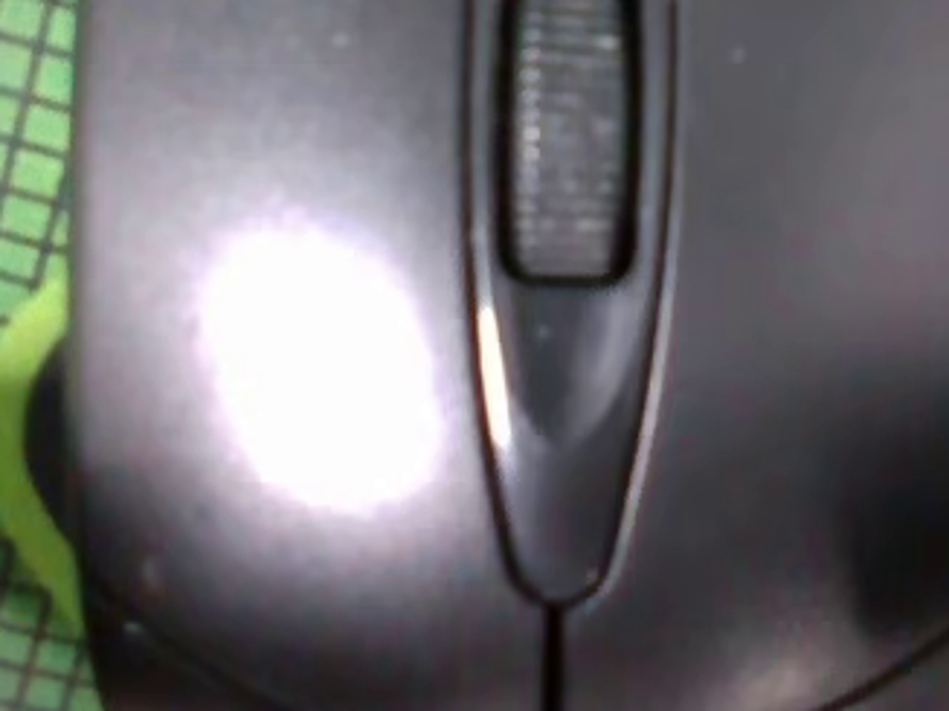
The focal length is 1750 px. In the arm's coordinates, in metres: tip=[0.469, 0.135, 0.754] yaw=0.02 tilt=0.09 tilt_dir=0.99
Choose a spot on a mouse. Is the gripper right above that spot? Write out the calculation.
Mouse: at (555, 175)
Going straight down, the gripper lands at: (603, 548)
Gap right in the image ≈ -0.004 m
Gap up in the image ≈ 0.034 m
Image right, in the arm's axes = (cos(yaw), sin(yaw)) = (cos(0.02), sin(0.02)) = (1.000, 0.020)
Image up, in the arm's axes = (-sin(yaw), cos(yaw)) = (-0.020, 1.000)
Move = gap right · image right + gap up · image up = -0.004 · (1.000, 0.020) + 0.034 · (-0.020, 1.000) = (-0.005, 0.034) m
Goal = tip + move = (0.469, 0.135) + (-0.005, 0.034) = (0.464, 0.169) m
Length of the move = √((-0.005)² + 0.034²) = 0.034 m
Lined up (within 0.02 m)? 0.034 ≥ 0.02, so no
